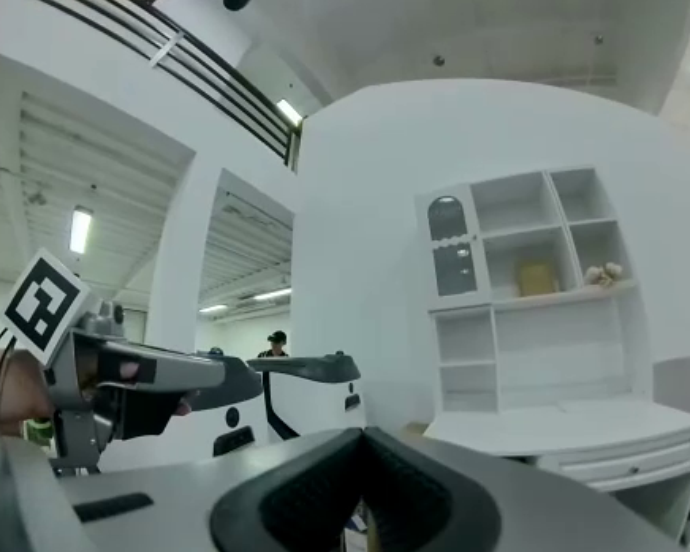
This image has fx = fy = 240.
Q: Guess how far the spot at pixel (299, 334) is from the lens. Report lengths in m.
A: 1.92 metres
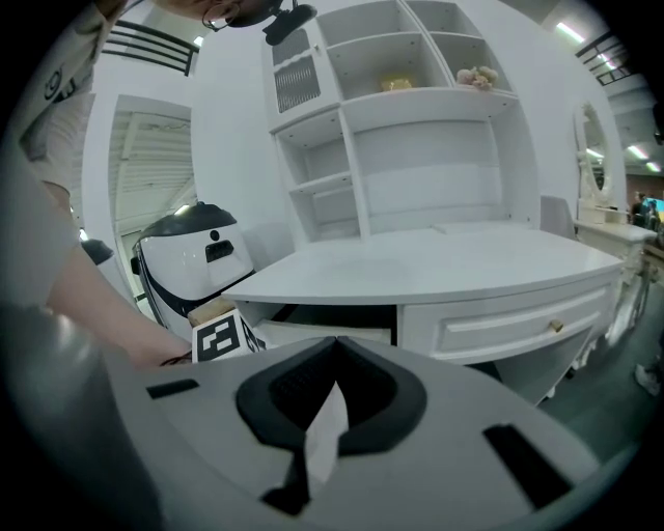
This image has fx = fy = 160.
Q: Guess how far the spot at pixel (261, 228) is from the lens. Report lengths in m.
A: 1.02 metres
